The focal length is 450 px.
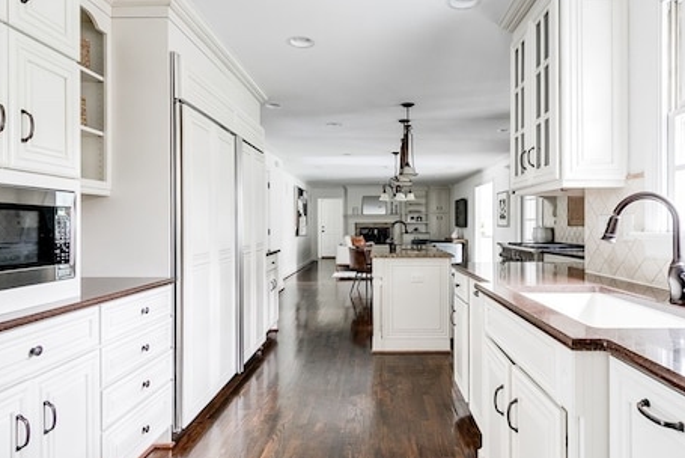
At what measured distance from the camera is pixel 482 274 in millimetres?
2377

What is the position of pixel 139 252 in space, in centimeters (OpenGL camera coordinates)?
(-111, -13, -255)

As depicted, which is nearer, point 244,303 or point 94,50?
point 94,50

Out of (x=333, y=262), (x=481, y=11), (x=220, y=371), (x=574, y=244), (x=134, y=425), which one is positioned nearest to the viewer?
(x=134, y=425)

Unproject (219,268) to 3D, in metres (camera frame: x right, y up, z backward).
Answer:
(-0.82, -0.27, -3.10)

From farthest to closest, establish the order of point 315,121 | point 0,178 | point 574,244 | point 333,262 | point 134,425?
1. point 333,262
2. point 315,121
3. point 574,244
4. point 134,425
5. point 0,178

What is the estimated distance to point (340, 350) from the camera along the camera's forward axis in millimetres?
4174

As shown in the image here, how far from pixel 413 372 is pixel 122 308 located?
2236 mm

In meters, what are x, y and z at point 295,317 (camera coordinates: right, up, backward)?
(-0.56, -1.10, -5.65)

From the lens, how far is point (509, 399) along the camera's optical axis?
1497 mm

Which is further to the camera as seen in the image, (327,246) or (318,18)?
(327,246)

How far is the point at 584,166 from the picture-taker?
203 centimetres

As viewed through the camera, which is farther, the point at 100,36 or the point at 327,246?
the point at 327,246

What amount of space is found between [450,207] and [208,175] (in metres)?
11.4

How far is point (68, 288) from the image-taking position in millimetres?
1868

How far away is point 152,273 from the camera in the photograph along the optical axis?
253 cm

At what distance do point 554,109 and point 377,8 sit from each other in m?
1.18

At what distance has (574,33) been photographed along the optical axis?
202 cm

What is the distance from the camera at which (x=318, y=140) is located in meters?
6.63

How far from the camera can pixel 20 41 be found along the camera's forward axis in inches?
64.3

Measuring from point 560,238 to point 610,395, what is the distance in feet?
12.4

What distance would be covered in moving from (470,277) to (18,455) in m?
1.96

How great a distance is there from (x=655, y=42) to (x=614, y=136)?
0.42 m
